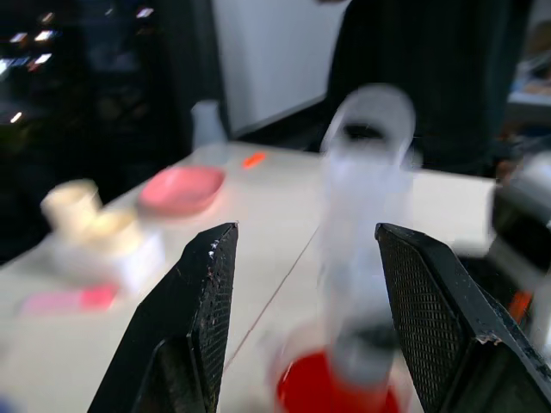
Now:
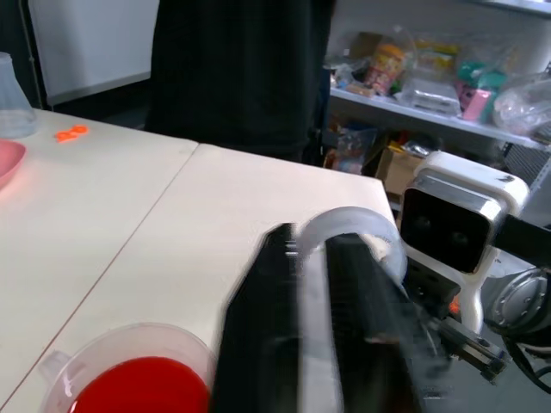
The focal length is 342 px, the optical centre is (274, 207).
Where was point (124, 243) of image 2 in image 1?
[301, 253]
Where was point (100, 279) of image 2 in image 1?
[284, 281]
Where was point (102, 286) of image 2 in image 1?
[286, 288]
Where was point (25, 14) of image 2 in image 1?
[219, 69]
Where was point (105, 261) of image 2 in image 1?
[287, 267]
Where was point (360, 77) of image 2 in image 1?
[541, 74]
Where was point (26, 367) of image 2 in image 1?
[237, 344]
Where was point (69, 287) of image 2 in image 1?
[261, 286]
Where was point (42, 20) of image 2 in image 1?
[230, 71]
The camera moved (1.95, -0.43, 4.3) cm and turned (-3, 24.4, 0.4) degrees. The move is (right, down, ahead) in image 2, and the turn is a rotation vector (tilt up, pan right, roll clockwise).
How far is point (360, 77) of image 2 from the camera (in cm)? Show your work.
Match in image 1: (541, 74)
Lens distortion: too large to triangulate
Depth by eye ≈ 161.1 cm
